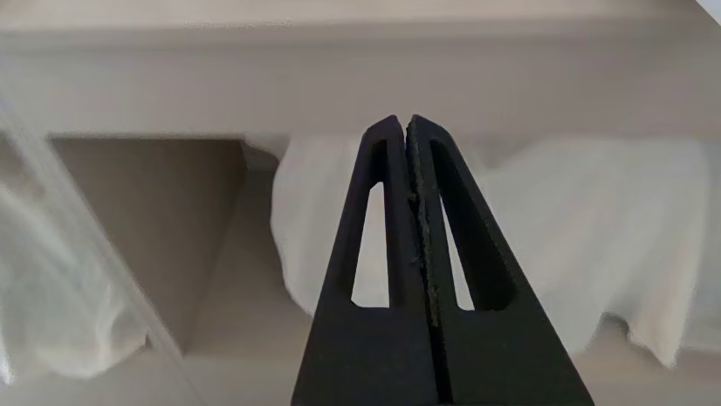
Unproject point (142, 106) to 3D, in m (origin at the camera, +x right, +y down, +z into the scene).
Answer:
(-0.160, -0.071, 0.407)

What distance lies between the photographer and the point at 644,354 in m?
0.702

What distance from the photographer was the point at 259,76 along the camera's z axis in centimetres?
37.3

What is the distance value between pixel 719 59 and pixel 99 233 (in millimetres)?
537

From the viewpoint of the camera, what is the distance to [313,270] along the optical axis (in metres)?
0.680

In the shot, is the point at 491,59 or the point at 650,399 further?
the point at 650,399

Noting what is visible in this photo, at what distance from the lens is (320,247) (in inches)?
25.91

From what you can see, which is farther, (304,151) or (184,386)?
(184,386)

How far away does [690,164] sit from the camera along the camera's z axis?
52.7cm

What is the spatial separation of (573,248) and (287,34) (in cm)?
40.8

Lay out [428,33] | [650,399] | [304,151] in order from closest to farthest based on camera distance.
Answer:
1. [428,33]
2. [304,151]
3. [650,399]

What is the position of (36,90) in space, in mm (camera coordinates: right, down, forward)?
(-240, -83, 409)

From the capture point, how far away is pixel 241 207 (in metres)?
0.890

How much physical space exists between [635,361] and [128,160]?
634mm

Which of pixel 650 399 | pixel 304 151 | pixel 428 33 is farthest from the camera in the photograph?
pixel 650 399

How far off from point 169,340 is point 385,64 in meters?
0.511

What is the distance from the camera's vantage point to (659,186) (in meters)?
0.549

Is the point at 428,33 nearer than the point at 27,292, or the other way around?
the point at 428,33

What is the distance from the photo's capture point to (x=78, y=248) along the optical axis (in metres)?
0.732

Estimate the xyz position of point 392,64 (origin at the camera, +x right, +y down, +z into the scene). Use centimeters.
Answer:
(2.0, -8.9, 35.6)

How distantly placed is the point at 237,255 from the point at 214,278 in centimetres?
4.8

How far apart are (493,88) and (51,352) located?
0.703 meters

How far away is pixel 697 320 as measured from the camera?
705 mm
